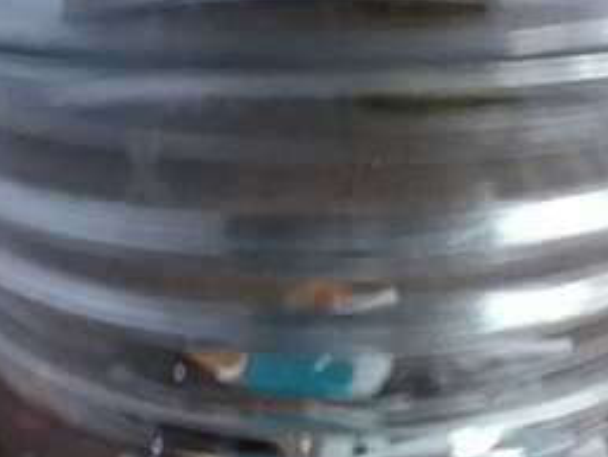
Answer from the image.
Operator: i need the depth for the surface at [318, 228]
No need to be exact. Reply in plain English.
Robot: The range from the camera to the surface at [318, 228] is 0.04 metres.
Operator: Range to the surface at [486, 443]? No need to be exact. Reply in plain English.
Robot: From where the picture was taken, the surface at [486, 443] is about 0.05 metres away.
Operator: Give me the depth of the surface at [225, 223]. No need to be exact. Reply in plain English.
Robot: The distance from the camera to the surface at [225, 223] is 0.04 metres.
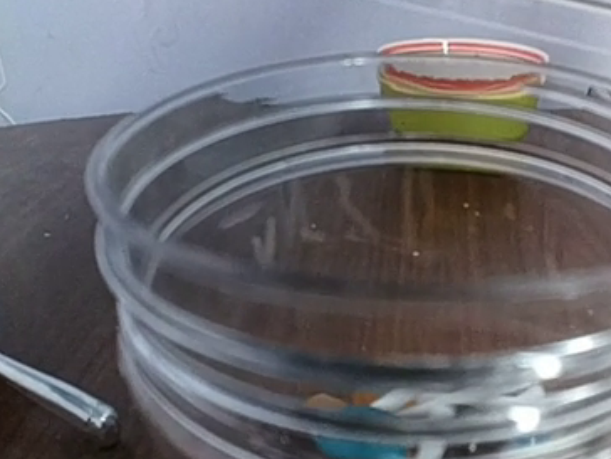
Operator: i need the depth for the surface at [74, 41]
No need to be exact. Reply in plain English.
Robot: The range from the camera to the surface at [74, 41] is 0.60 metres.
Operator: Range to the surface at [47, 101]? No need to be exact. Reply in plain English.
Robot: From where the picture was taken, the surface at [47, 101] is about 0.64 metres away.
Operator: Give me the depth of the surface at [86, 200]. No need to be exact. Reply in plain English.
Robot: The distance from the camera to the surface at [86, 200] is 0.36 metres.
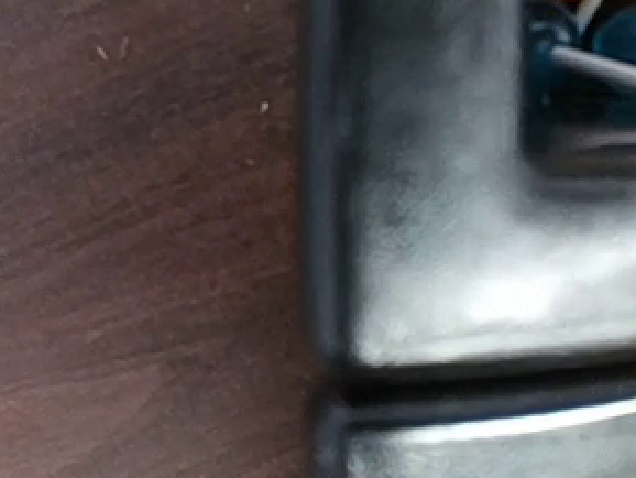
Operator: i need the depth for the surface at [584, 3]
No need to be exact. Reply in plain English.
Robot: The range from the camera to the surface at [584, 3] is 0.10 metres.
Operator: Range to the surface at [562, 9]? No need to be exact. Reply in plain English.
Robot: From where the picture was taken, the surface at [562, 9] is about 0.10 metres away.
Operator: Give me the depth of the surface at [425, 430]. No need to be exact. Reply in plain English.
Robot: The distance from the camera to the surface at [425, 430] is 0.05 metres.
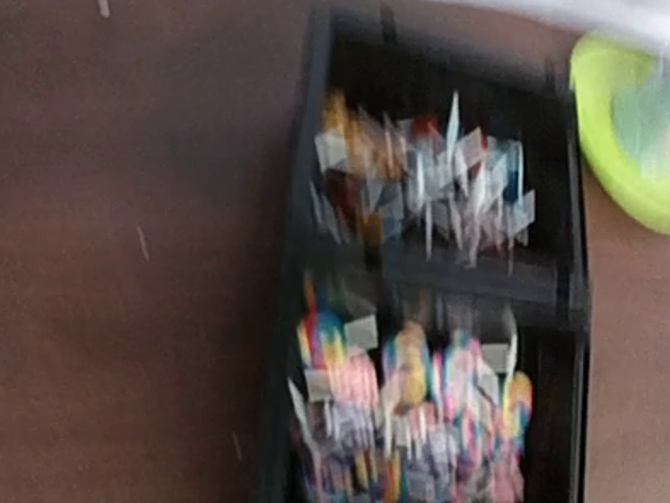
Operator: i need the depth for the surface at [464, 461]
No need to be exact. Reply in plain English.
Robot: The range from the camera to the surface at [464, 461] is 0.27 metres.
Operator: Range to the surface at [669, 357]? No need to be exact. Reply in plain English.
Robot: From where the picture was taken, the surface at [669, 357] is about 0.34 metres away.
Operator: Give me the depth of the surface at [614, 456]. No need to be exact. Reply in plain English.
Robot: The distance from the camera to the surface at [614, 456] is 0.31 metres.
